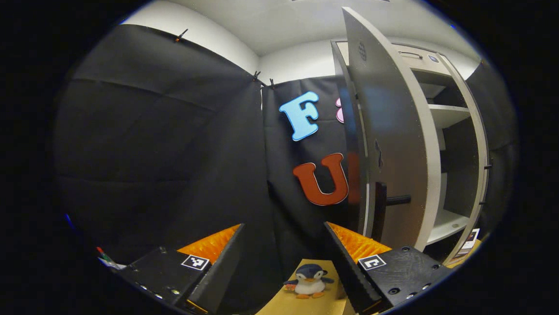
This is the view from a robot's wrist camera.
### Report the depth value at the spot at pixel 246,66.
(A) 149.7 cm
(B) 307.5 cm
A

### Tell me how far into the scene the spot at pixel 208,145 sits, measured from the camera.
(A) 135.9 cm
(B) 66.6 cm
B

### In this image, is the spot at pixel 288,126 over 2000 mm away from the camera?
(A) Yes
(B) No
B

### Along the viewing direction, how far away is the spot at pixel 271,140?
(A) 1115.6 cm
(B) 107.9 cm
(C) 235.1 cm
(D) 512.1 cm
B

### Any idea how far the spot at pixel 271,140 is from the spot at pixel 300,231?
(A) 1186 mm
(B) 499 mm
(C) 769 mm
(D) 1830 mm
C

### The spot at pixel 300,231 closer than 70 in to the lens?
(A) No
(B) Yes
B

